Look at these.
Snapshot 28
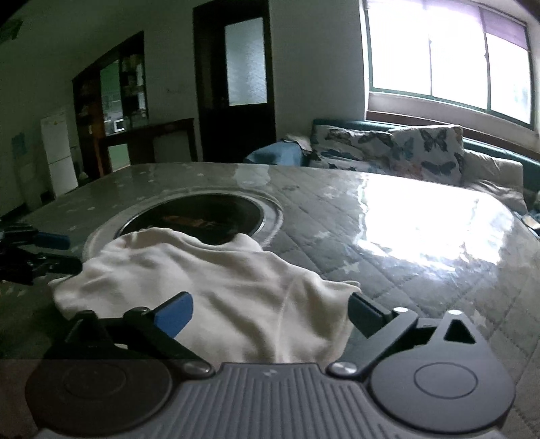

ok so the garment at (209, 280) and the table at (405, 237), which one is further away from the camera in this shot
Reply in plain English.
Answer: It's the table.
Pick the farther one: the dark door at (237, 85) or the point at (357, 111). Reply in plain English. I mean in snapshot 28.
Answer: The dark door at (237, 85) is more distant.
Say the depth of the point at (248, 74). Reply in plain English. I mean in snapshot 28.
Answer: It's about 2314 mm away.
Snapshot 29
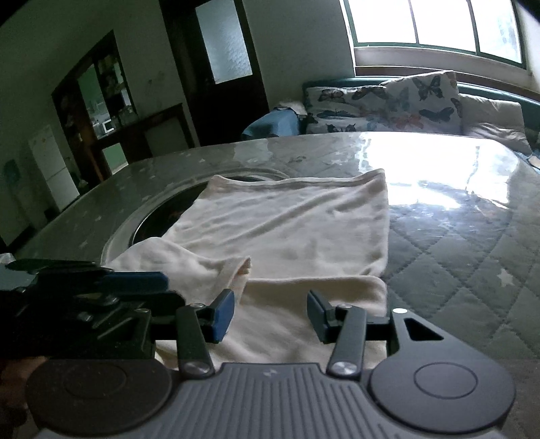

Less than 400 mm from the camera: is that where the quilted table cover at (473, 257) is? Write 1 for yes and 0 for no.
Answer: 1
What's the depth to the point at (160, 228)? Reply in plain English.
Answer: Roughly 356 mm.
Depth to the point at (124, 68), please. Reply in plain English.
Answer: Maybe 2082 mm.
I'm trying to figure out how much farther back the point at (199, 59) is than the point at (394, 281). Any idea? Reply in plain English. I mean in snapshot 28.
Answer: Just about 1843 mm.
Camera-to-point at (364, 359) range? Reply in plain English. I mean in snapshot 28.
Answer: It's roughly 59 mm from the lens.
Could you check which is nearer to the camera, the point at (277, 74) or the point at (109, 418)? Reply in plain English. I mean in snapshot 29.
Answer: It looks like the point at (109, 418) is nearer.
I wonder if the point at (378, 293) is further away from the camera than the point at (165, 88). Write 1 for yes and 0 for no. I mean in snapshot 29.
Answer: 0
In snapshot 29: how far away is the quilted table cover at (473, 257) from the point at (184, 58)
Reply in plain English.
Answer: About 2729 mm, straight-line.
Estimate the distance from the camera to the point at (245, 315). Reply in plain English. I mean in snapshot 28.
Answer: About 173 mm.
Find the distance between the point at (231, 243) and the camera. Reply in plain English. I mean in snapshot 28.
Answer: I'd say 259 mm.
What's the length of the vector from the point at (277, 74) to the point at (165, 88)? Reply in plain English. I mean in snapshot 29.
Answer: Approximately 1250 mm.
